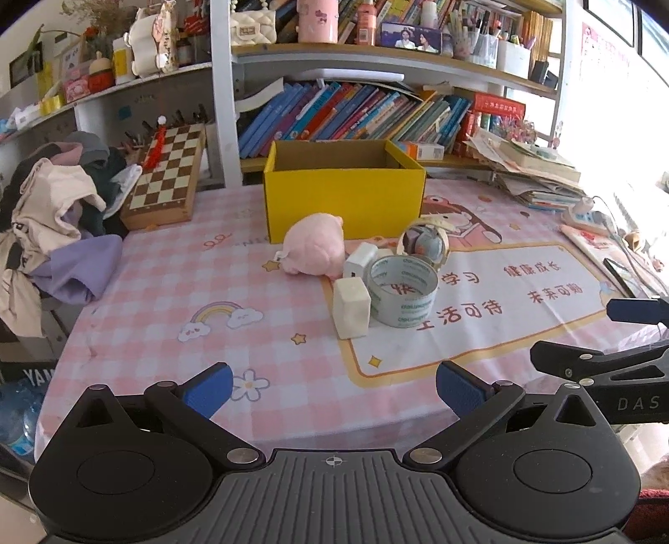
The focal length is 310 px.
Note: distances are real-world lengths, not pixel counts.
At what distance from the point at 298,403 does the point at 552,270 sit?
1.541 feet

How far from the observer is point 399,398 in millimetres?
277

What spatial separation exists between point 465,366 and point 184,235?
486 millimetres

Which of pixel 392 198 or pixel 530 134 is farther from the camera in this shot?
pixel 530 134

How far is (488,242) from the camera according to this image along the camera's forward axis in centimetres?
50.9

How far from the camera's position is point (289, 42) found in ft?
1.784

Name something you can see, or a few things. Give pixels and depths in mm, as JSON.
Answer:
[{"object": "pink plush toy", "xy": [315, 245], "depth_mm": 369}, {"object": "white charger", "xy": [361, 260], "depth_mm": 376}, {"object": "yellow box", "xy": [345, 197], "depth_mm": 445}, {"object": "table", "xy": [138, 293], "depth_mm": 384}, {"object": "white block", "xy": [352, 308], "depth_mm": 309}]

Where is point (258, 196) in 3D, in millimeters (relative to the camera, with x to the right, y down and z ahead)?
(-162, -194, 628)

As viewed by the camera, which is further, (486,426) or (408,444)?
(408,444)

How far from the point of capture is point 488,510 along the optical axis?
4.0cm

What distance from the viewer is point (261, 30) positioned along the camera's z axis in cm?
48.1

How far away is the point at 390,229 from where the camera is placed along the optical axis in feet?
1.611

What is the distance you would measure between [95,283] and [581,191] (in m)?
1.042

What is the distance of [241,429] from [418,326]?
0.222 meters

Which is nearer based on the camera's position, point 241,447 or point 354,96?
point 241,447

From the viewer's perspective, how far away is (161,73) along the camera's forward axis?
467 mm

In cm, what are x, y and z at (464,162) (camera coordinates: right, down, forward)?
(36.7, -35.6, 78.0)

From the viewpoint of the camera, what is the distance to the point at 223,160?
2.087ft
